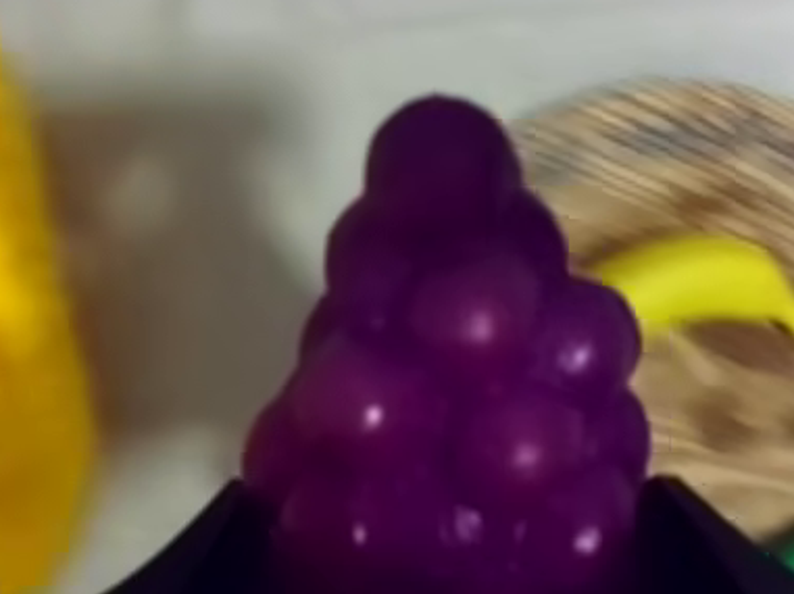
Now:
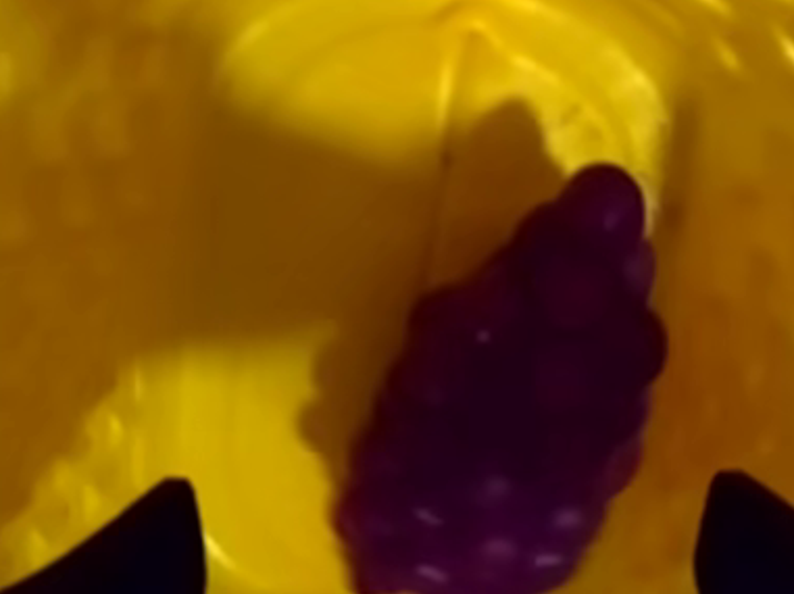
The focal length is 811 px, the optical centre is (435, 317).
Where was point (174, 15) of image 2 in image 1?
out of view
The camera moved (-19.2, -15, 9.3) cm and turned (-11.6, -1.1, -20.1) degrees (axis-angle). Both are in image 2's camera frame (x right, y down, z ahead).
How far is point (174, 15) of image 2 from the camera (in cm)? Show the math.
Same point in image 1: out of view, so can't triangulate
Depth by eye ≈ 16.8 cm
